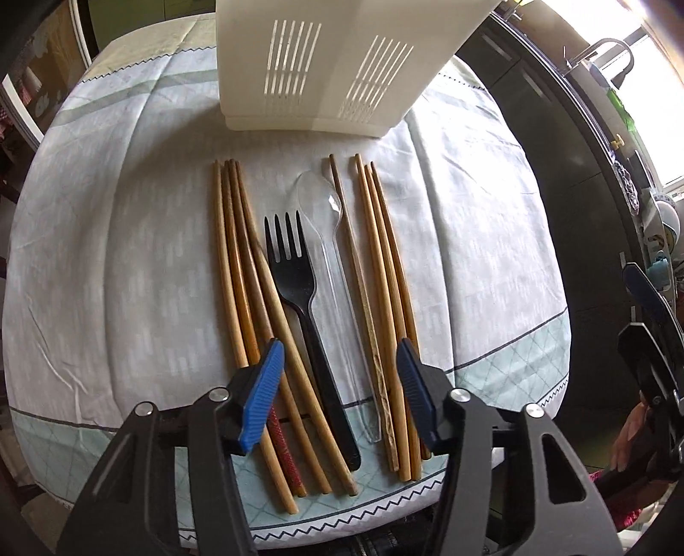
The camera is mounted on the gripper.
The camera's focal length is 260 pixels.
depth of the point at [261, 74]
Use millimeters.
around 113 mm
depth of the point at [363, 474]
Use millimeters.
around 141 mm
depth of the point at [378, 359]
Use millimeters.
around 158 mm
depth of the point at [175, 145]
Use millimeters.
around 146 mm
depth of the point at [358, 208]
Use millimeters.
around 176 mm
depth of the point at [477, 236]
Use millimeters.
around 205 mm
